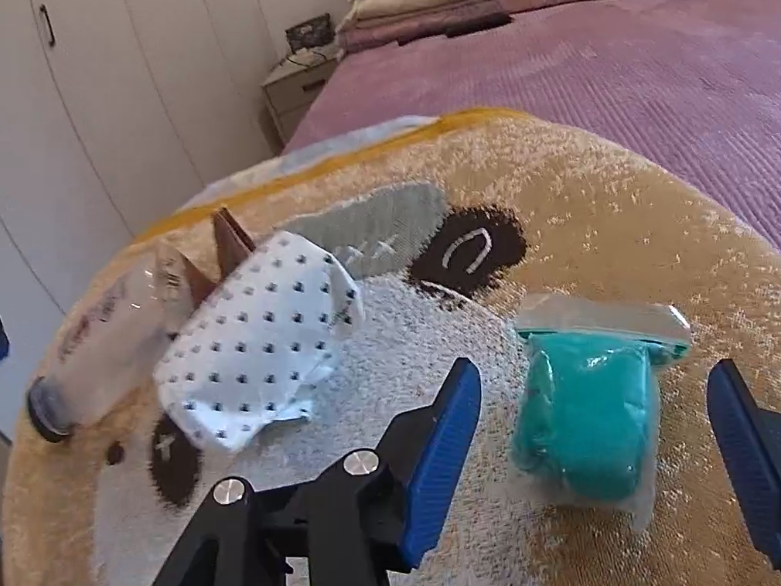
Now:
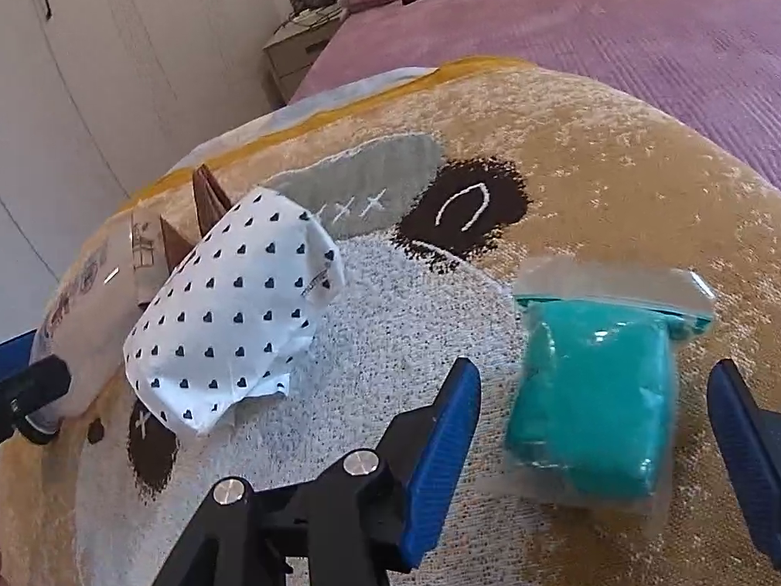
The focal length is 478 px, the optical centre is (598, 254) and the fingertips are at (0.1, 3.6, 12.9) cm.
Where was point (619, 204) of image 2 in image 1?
[607, 247]
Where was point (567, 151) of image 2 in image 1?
[560, 200]
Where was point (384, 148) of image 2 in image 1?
[392, 196]
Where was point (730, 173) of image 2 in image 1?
[708, 216]
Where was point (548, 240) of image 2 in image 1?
[545, 280]
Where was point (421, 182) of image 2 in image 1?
[429, 228]
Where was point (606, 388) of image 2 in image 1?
[597, 406]
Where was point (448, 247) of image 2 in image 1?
[456, 287]
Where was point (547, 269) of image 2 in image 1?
[544, 306]
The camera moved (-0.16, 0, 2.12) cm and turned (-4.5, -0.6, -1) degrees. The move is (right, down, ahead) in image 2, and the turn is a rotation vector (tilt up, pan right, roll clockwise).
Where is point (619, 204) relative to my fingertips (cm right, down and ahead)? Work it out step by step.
In image 1: (607, 247)
Lens distortion: small
Without the rotation = (607, 247) rotated by (4.5, 0.6, 1) degrees = (613, 210)
Disparity in x = 613 − 619 = -6 px, too small to triangulate
Depth ≈ 17.5 cm
Right of the camera = (x − centre x) × depth / focal length = (619 − 598) × 17.5 / 478 = 0.8 cm
Down from the camera = (y − centre y) × depth / focal length = (204 − 254) × 17.5 / 478 = -1.8 cm
Offset = (right, down, depth) − fingertips = (0.8, -1.8, 17.5) − (0.1, 3.6, 12.9) = (0.7, -5.4, 4.6) cm
Would closing now pinch that exact spot? no
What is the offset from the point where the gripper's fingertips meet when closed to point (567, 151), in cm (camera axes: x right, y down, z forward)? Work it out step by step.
In image 1: (560, 200)
Lens distortion: small
Without the rotation = (560, 200) rotated by (4.5, 0.6, 1) degrees = (566, 161)
Disparity in y = 161 − 151 = 10 px
Pixels from centre = 161 − 254 = -93 px
Depth = (focal length × move down − pixels from centre × move ahead) / disparity = (478 × 0 − (-93) × 2.12) / 10 = (0 − (-197.16)) / 10 = 197.16 / 10 = 19.7 cm
Right of the camera = (x − centre x) × depth / focal length = (567 − 598) × 19.7 / 478 = -1.3 cm
Down from the camera = (y − centre y) × depth / focal length = (151 − 254) × 19.7 / 478 = -4.2 cm
Offset = (right, down, depth) − fingertips = (-1.3, -4.2, 19.7) − (0.1, 3.6, 12.9) = (-1.4, -7.8, 6.8) cm
Would closing now pinch that exact spot? no
